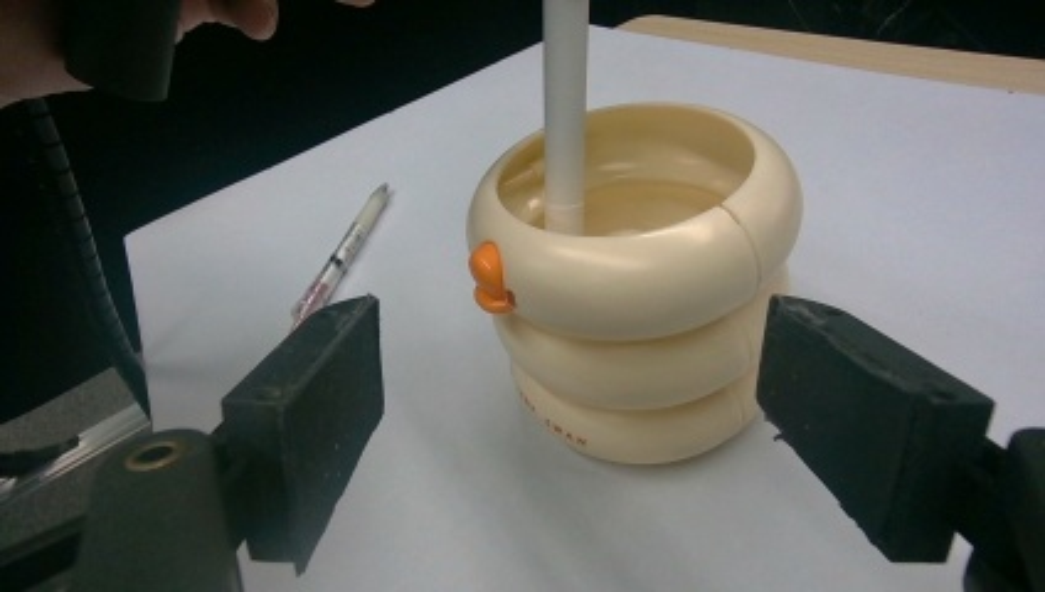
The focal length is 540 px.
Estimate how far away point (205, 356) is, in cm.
29.7
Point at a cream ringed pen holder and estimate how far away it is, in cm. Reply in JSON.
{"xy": [624, 304], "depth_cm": 13.5}
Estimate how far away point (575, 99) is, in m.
0.17
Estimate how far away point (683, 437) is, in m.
0.17
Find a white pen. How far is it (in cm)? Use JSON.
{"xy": [324, 289], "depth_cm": 30.8}
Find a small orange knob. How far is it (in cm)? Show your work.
Location: (494, 299)
Edge pixels: (477, 247), (498, 310)
Size in pixels = sqrt((498 - 477)^2 + (310 - 247)^2) = 66 px
True size: about 1.9 cm
Distance from the camera = focal length * true size / size in pixels = 540 * 1.9 / 66 = 15.5 cm
